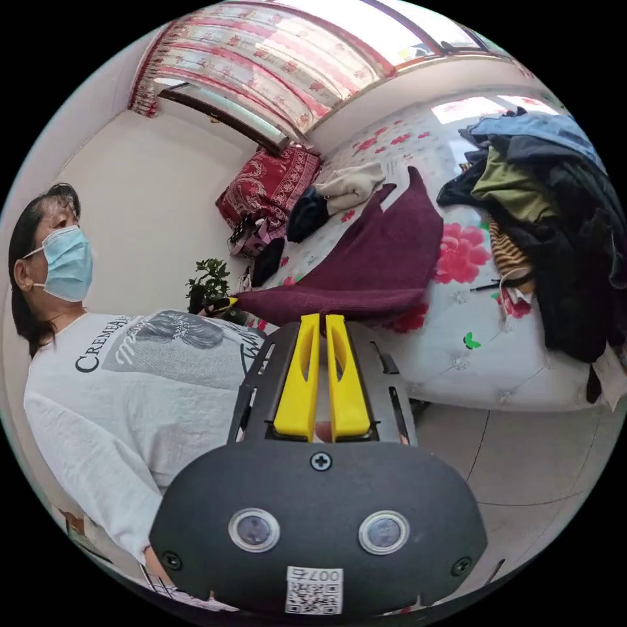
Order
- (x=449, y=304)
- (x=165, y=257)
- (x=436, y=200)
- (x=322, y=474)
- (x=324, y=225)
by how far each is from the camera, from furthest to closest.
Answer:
(x=165, y=257) → (x=324, y=225) → (x=436, y=200) → (x=449, y=304) → (x=322, y=474)

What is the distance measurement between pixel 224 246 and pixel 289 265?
0.907m

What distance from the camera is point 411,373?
34.6cm

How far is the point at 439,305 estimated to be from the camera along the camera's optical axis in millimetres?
350

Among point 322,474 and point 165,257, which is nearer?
point 322,474

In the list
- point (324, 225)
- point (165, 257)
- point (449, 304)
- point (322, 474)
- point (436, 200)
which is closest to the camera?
point (322, 474)

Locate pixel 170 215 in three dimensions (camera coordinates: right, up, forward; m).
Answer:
(-1.267, 0.927, 1.164)

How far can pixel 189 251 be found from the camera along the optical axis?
1.304m

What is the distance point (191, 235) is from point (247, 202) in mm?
592

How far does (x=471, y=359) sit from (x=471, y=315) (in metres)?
0.089

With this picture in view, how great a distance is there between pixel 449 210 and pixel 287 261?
0.879 m

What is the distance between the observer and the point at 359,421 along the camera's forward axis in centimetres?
6.0

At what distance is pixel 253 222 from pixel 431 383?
4.967 feet

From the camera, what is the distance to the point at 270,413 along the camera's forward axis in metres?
0.064

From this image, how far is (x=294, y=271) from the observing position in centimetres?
94.1

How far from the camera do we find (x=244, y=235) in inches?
52.85

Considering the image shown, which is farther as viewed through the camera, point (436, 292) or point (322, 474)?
point (436, 292)

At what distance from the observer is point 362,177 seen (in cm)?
65.7

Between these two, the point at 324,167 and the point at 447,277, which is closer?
the point at 447,277

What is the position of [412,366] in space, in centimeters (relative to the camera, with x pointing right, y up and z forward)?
(21.0, -9.8, 34.9)

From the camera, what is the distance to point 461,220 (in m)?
0.356

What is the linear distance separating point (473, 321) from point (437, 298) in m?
0.097

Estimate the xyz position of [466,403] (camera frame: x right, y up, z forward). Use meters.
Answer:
(0.287, -0.157, 0.252)
